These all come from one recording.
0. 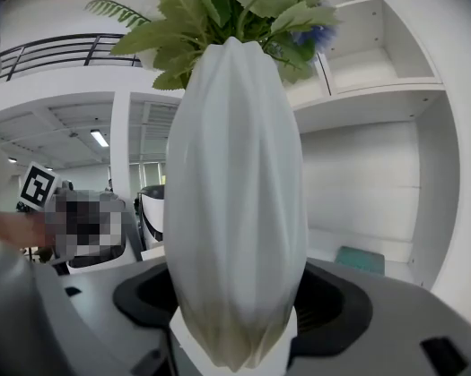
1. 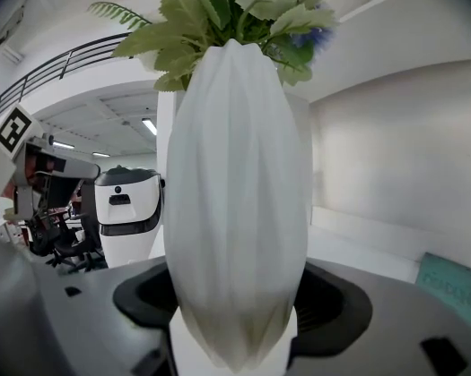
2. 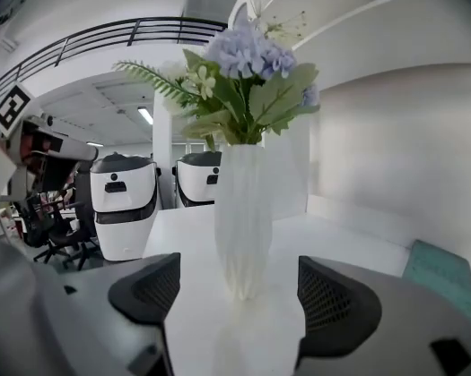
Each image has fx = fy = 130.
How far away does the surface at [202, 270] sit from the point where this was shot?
22.7 cm
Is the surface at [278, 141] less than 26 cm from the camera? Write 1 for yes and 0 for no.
0
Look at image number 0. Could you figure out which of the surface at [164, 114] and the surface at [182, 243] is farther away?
the surface at [164, 114]
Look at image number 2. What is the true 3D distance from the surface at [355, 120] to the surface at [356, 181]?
21.5 cm
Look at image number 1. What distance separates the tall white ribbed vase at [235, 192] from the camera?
7.1 cm
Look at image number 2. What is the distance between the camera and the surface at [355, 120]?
34.9 cm
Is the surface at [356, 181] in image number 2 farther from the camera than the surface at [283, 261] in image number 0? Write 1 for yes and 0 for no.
1
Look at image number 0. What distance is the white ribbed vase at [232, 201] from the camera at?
7.1 cm
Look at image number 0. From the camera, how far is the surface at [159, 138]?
324.6 cm
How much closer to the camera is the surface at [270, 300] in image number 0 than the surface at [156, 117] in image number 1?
244.4 cm
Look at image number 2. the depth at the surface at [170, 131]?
152.9 cm
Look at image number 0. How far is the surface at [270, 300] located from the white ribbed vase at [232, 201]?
6.7 cm
